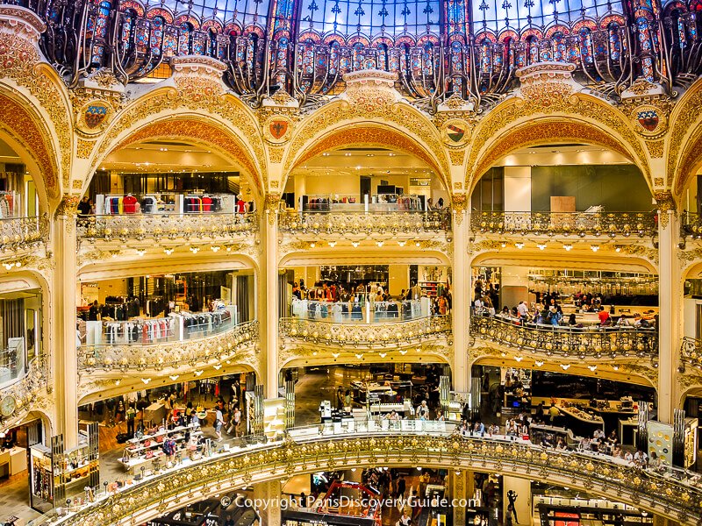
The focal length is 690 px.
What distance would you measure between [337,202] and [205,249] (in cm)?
627

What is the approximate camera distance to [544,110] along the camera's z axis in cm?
2884

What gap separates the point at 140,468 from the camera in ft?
80.7

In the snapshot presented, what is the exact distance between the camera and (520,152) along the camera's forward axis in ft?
112

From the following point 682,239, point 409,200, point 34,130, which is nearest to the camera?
point 34,130

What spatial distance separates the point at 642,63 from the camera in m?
26.2

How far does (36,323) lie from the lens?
80.5ft

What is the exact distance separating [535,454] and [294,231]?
13694mm

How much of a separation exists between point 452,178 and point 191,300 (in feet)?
47.2

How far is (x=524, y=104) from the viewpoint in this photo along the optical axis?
2883cm

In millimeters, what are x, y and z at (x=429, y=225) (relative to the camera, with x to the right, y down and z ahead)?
(3559, -1690, 31234)

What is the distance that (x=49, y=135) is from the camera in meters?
23.0

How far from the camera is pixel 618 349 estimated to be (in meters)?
28.1

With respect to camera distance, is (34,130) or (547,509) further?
(547,509)

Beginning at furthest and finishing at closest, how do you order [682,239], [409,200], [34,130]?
[409,200]
[682,239]
[34,130]

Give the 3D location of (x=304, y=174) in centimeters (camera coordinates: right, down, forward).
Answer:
(-256, -490, 3831)

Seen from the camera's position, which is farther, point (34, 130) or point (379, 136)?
point (379, 136)

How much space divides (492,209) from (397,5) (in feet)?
36.6

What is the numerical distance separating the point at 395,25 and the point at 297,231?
994cm

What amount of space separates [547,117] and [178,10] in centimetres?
1546

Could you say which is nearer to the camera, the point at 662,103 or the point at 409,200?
the point at 662,103

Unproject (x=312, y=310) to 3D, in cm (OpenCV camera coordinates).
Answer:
(-170, 212, 3062)

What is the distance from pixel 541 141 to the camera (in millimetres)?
30781
